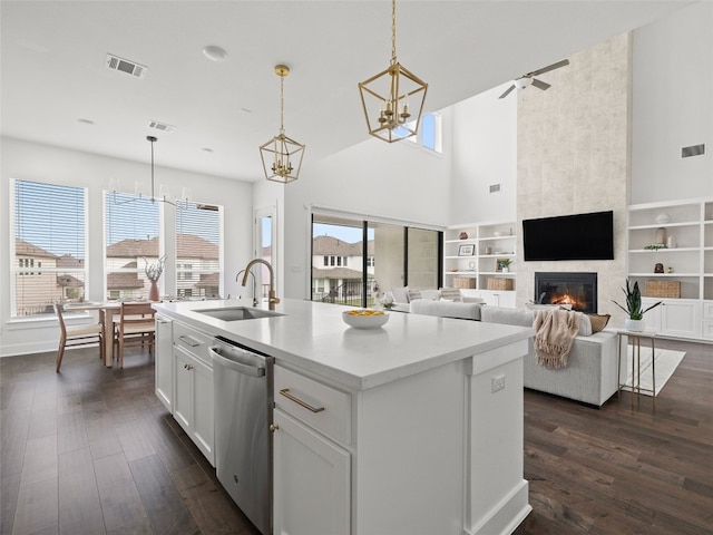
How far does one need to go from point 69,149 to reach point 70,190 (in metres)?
0.57

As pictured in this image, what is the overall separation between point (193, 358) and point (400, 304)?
165 inches

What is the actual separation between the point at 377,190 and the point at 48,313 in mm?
5857

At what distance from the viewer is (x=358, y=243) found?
23.8 ft

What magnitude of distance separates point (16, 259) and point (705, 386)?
8.30 metres

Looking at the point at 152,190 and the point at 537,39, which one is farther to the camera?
the point at 152,190

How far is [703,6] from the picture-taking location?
5719 mm

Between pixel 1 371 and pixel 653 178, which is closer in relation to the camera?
pixel 1 371

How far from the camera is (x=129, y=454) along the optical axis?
225 centimetres

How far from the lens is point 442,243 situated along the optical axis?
930 cm

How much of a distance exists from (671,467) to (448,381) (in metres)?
1.86

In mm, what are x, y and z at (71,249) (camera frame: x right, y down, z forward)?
(-4177, -270, 5164)

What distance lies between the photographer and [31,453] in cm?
225

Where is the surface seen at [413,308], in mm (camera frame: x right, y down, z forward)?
(713, 505, 4371)

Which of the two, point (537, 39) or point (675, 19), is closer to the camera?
point (537, 39)

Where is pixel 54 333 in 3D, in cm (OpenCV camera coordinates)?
(-434, 95, 505)

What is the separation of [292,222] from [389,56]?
3684 mm

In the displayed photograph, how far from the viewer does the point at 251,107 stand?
3.65 metres

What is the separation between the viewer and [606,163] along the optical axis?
645 centimetres

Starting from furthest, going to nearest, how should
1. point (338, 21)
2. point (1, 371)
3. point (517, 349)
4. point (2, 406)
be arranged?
point (1, 371), point (2, 406), point (338, 21), point (517, 349)

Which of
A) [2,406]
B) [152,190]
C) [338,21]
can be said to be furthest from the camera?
[152,190]

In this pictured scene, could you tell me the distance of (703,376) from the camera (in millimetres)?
3822

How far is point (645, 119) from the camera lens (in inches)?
248
